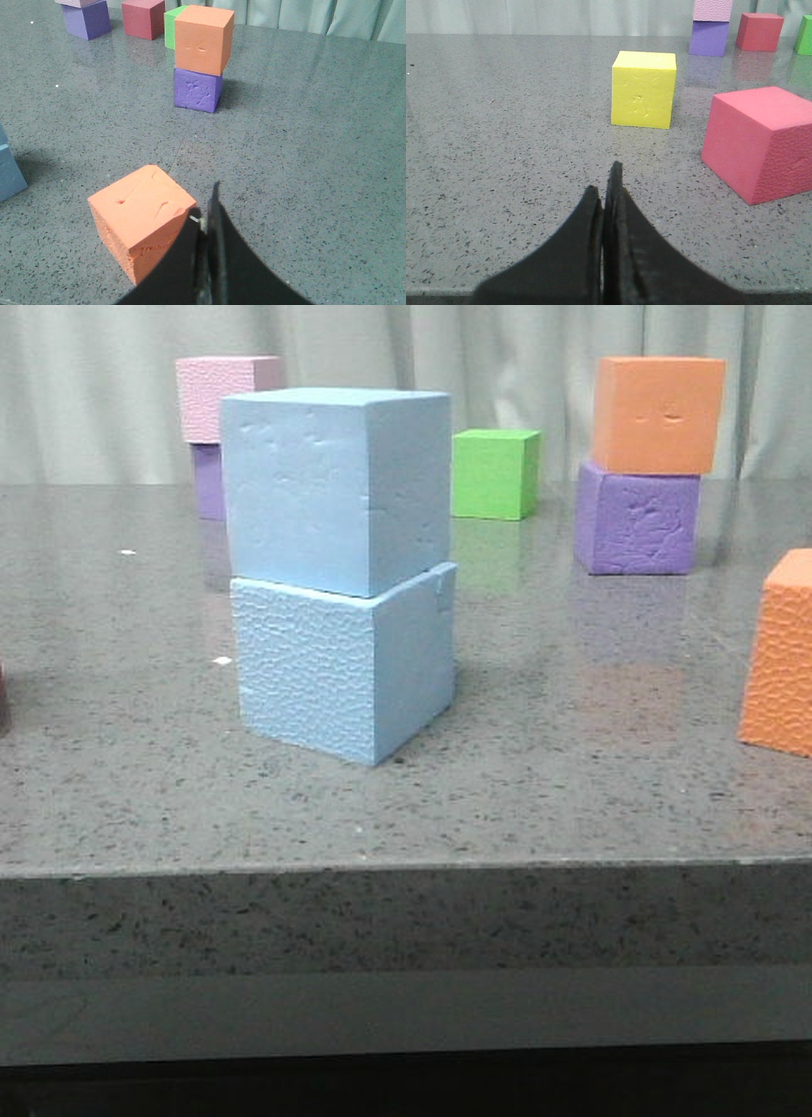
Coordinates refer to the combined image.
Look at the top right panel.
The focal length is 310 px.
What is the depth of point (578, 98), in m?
0.384
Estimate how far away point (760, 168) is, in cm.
20.2
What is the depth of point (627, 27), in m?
0.714
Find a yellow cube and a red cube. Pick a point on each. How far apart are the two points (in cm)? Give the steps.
Yellow cube: at (644, 88), depth ≈ 29.7 cm
Red cube: at (761, 143), depth ≈ 19.8 cm
Offset across the image ≈ 8.1 cm
Depth offset = 29.7 − 19.8 = 9.9 cm
Straight-line distance = √(offset across the image² + depth offset²) = √(8.1² + 9.9²) = 12.8 cm
